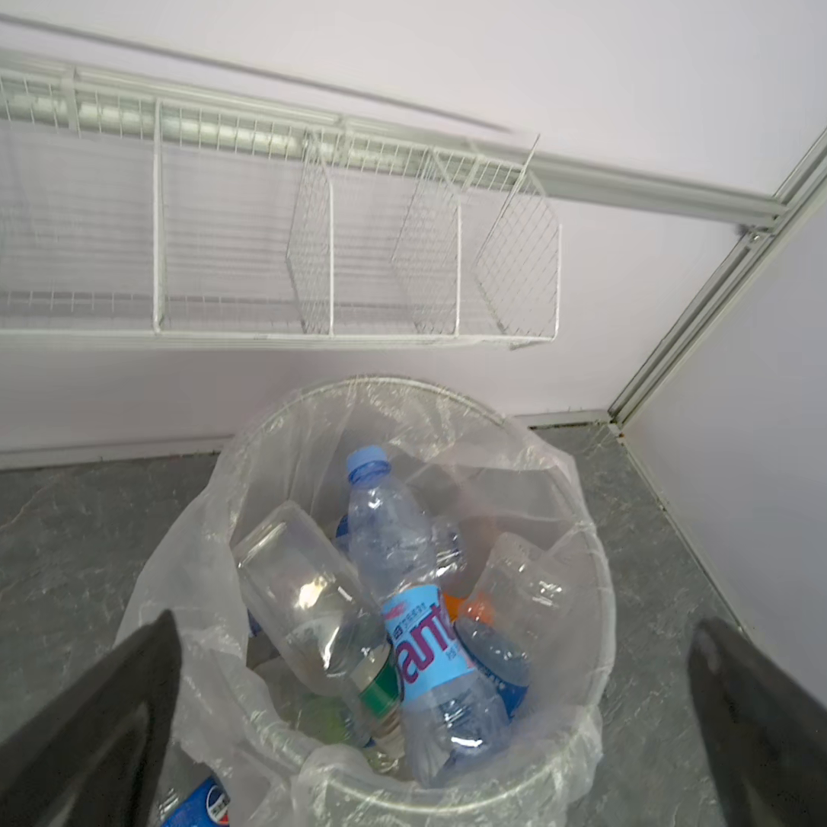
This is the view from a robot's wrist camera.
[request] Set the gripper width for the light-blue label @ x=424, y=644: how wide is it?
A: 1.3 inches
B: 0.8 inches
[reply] A: 1.3 inches
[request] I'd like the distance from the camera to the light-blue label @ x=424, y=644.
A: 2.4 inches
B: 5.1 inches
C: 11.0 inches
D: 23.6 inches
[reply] C: 11.0 inches
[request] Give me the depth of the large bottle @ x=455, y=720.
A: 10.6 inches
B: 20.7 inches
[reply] A: 10.6 inches
